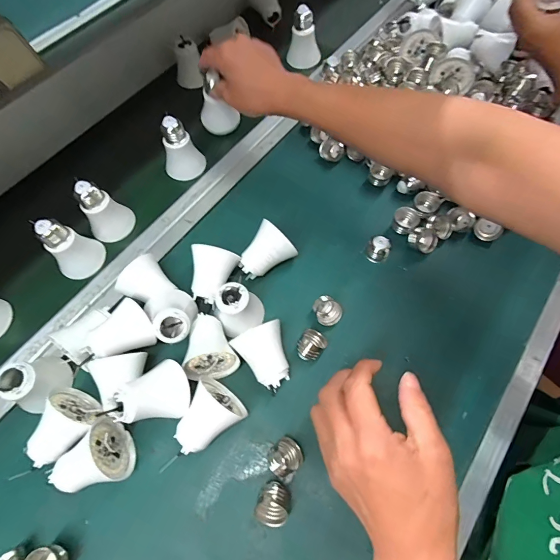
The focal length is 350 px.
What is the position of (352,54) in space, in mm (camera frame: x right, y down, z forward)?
(101, -313, 478)

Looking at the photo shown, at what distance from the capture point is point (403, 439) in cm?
22.7

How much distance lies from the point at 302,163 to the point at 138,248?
23.1 cm

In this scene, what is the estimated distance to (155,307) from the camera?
0.344 metres

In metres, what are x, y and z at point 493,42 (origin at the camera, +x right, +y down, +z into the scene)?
(0.296, -0.328, 0.478)

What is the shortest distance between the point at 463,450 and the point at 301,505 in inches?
5.84

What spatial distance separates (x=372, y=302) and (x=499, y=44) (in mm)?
419

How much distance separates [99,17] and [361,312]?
70.6 centimetres

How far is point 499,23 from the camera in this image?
53.5 centimetres

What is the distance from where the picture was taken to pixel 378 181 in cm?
41.8

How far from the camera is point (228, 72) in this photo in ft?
1.191

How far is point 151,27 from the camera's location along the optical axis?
1.620ft

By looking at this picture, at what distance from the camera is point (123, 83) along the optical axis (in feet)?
1.653

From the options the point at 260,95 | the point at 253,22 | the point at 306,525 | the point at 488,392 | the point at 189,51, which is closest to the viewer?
the point at 306,525

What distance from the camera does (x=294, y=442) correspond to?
0.307m

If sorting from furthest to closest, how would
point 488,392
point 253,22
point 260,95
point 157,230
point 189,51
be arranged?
point 253,22 > point 189,51 > point 157,230 > point 260,95 > point 488,392

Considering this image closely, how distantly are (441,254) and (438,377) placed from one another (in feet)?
0.452

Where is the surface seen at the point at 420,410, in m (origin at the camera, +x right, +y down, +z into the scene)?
(0.095, 0.089, 0.234)

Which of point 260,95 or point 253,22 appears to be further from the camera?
point 253,22

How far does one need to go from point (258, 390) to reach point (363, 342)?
4.64 inches

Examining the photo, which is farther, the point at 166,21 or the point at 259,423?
the point at 166,21

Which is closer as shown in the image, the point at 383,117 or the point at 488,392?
the point at 383,117

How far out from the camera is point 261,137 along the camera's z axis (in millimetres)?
473
